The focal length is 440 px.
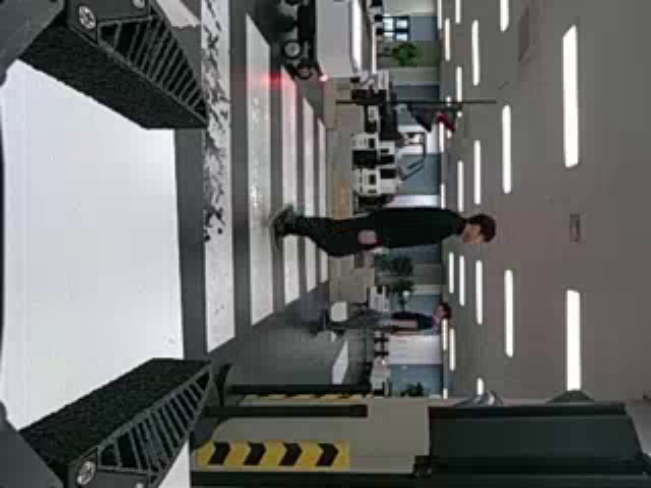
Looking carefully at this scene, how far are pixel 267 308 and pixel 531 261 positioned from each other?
334.6 centimetres

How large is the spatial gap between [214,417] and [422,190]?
9046 mm

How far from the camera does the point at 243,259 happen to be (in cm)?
311.1

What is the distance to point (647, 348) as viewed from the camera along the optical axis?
2671mm

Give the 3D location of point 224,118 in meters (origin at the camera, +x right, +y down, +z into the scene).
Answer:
(-0.614, -0.776, 2.811)

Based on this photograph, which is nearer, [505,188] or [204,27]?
[204,27]

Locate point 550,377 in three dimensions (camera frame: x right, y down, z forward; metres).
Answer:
(2.422, 1.441, 4.521)

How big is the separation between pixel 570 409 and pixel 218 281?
195.7 cm

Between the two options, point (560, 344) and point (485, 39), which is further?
point (485, 39)

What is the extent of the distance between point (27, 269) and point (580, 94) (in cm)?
435.2

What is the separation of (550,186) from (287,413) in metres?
3.679

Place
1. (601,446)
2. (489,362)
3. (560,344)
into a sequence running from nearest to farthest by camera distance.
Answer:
(601,446) → (560,344) → (489,362)

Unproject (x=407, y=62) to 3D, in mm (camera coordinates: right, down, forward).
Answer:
(1980, -4357, 10368)

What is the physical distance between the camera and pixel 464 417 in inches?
61.02

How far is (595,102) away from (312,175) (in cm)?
318.3

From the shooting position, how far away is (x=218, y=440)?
2502 mm

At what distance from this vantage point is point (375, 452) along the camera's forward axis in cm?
226.0

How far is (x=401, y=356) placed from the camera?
12012mm

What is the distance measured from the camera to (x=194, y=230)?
241.1 centimetres

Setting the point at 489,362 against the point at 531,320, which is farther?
the point at 489,362

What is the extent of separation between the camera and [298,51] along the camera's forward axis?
4.179m

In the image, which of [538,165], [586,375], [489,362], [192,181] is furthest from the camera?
[489,362]

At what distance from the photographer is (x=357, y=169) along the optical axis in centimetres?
919.7
